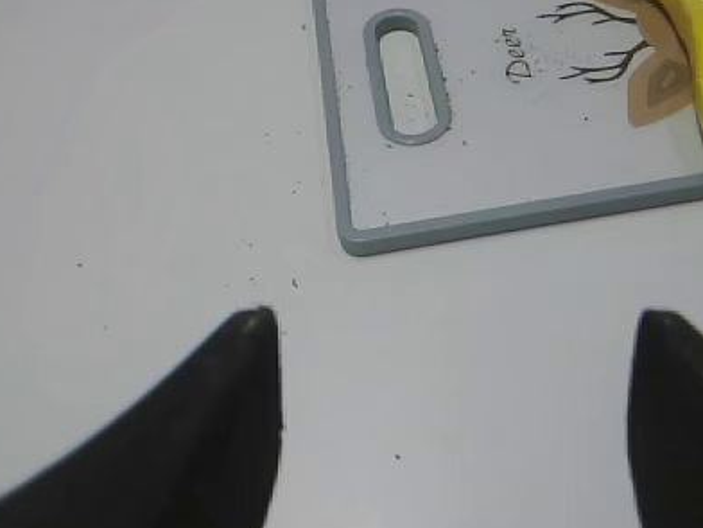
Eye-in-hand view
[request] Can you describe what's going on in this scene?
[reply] A white cutting-board-like panel with a grey rim, a handle slot and a deer drawing labelled "Deer" lies on a white surface scattered with small dark specks. Something yellow covers part of the drawing at the right edge. Two dark, blurry gripper fingers reach in from the bottom corners, with nothing held between them.
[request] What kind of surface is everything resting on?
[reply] A plain white surface with dark specks
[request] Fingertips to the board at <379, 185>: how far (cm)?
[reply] The gap is 32.6 centimeters.
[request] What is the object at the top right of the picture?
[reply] A white board with grey edging
